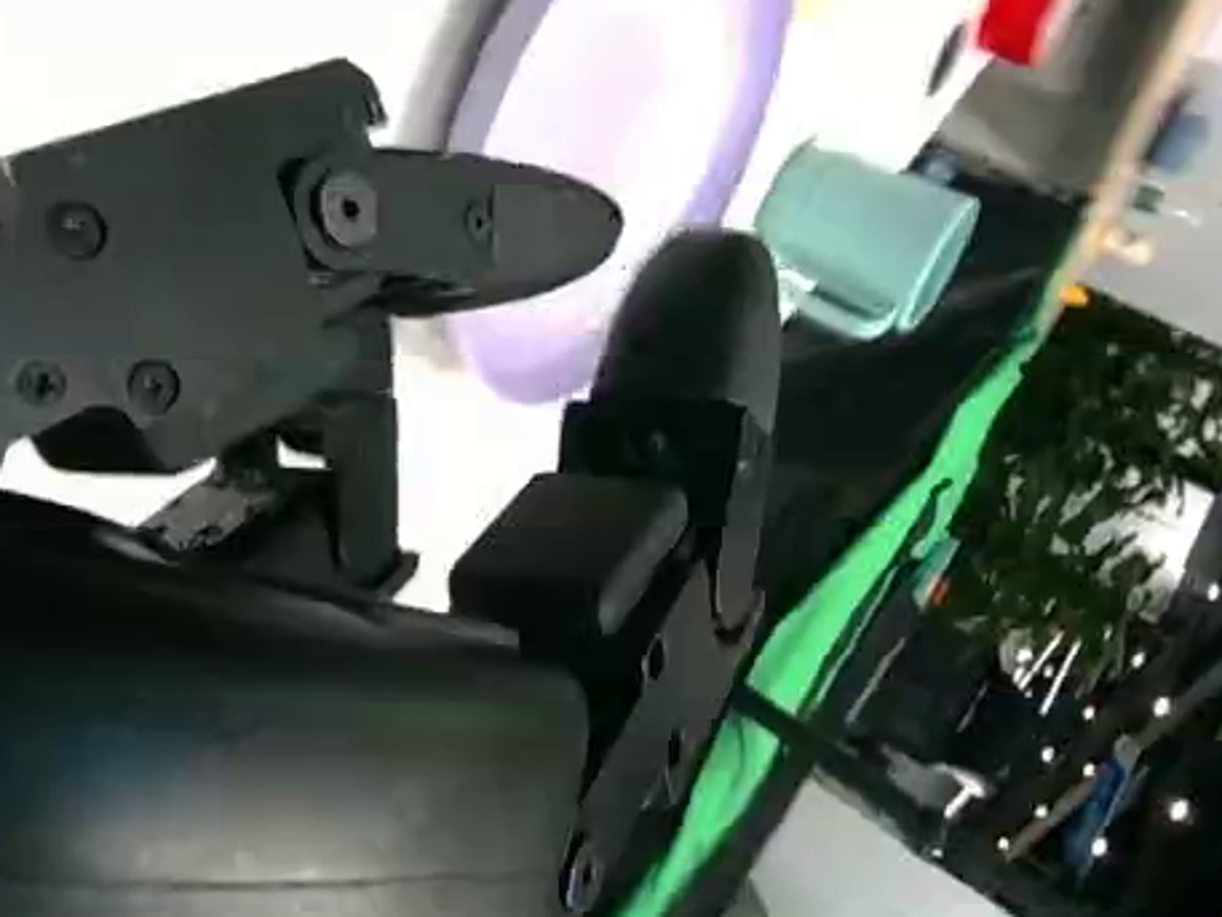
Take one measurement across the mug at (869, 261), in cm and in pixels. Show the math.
True size ≈ 10.9 cm
Opposite edges: (752, 222), (945, 286)
Size in the image = √((945 − 752)² + (286 − 222)²) = 203 px
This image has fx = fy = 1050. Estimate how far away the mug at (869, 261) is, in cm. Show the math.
Distance from the camera = focal length × true size / size in the image = 1050 × 10.9 / 203 = 56.4 cm
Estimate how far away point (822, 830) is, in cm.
171.5
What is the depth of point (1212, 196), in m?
2.048
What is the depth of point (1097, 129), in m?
1.842
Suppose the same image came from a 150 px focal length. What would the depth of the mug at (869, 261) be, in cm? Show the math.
Distance from the camera = focal length × true size / size in the image = 150 × 10.9 / 203 = 8.1 cm
